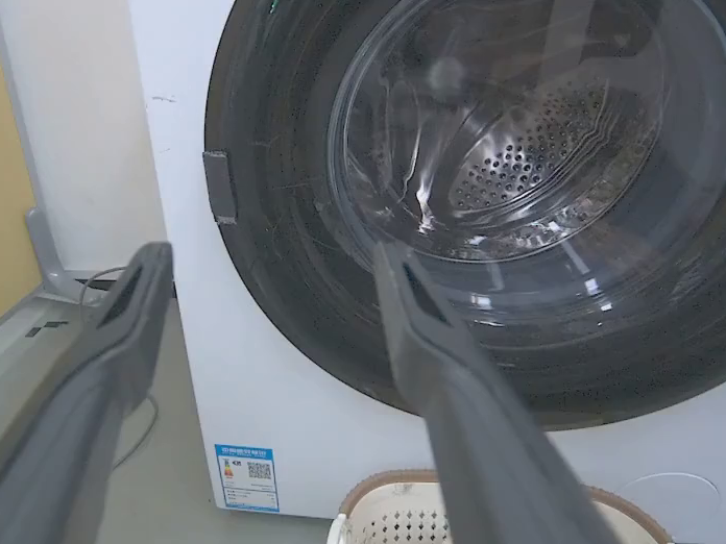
Which is farther out, pixel 73,231 or pixel 247,30? Answer in a sentence.
Answer: When pixel 73,231 and pixel 247,30 are compared by camera distance, the farther is pixel 73,231.
Which is farther out, pixel 395,29 or pixel 270,348? Answer in a sentence.
Answer: When pixel 395,29 and pixel 270,348 are compared by camera distance, the farther is pixel 270,348.
For this image, determine the depth of pixel 256,310. Answer in a sentence.
Answer: The image puts pixel 256,310 at a depth of 49.4 cm.
